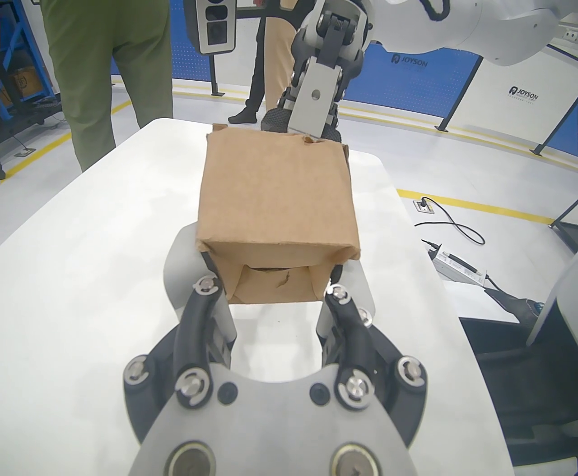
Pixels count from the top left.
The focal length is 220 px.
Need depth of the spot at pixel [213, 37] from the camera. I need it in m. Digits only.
0.16

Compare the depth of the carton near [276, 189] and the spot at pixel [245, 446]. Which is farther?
carton near [276, 189]

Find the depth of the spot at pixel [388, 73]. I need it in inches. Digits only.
93

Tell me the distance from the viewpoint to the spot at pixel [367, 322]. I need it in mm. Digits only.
83

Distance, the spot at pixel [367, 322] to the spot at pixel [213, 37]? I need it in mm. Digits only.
229

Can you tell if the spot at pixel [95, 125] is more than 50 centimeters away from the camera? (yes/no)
yes

